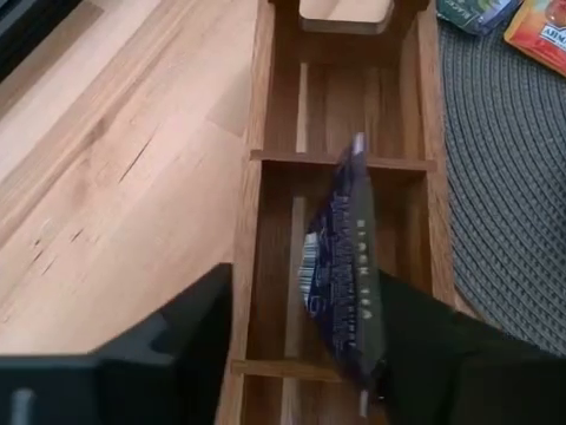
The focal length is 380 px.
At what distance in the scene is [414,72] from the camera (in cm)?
16.8

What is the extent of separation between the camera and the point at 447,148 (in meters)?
0.21

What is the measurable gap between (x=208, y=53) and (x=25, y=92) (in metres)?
0.10

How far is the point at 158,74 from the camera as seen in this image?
0.690 feet

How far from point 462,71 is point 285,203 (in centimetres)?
13.1

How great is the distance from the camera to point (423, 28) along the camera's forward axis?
0.17 metres

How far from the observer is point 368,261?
8.6cm

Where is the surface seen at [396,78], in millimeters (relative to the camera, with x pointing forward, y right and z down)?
(192, 56, -66)

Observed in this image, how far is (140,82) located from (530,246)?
219 mm

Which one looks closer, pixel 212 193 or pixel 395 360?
pixel 395 360

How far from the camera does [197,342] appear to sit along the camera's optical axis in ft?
0.22

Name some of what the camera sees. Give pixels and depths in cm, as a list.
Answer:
- dark blue sachet (343,270): 9.3 cm

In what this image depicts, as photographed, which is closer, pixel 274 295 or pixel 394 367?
pixel 394 367

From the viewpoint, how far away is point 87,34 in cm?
21.5

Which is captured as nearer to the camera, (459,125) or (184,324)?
(184,324)

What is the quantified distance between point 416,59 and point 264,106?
6.9 cm

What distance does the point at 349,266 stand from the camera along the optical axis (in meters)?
0.09

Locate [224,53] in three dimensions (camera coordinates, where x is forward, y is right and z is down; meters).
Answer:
(0.217, -0.034, -0.091)
